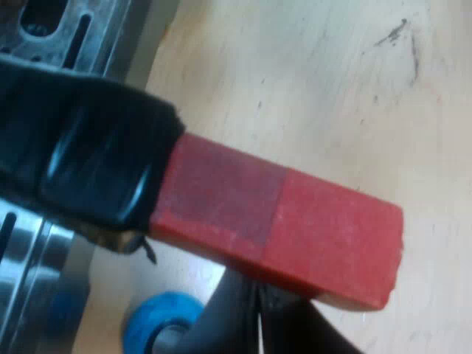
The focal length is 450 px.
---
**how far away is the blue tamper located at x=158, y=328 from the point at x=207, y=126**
130mm

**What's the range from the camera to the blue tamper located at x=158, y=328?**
231mm

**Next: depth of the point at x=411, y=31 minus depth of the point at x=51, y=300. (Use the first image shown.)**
139mm

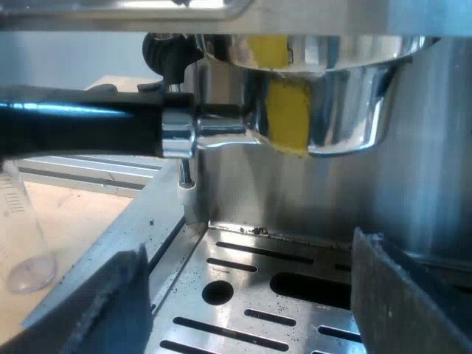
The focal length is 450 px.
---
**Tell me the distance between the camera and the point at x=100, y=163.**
465mm

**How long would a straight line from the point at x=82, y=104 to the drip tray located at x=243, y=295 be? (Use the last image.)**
139mm

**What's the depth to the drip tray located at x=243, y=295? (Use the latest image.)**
264mm

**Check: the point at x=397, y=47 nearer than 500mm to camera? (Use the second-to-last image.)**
Yes

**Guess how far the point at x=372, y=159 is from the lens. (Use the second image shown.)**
258mm

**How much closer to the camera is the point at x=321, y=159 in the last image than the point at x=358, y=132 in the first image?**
42mm

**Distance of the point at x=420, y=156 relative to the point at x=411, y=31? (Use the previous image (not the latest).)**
98mm

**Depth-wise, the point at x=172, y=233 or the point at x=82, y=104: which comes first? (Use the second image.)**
The point at x=82, y=104

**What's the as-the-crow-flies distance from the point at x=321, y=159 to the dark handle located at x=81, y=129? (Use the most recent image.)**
135mm

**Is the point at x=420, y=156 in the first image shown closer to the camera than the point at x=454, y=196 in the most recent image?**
No

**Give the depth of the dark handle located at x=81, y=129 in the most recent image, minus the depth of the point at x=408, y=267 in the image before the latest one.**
-84mm

